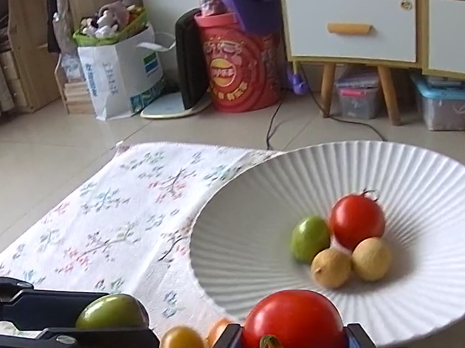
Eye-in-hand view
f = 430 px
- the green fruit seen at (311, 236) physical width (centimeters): 3.0
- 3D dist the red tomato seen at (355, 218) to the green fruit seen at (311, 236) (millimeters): 33
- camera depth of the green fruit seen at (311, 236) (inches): 11.0
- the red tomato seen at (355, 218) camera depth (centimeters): 28.5
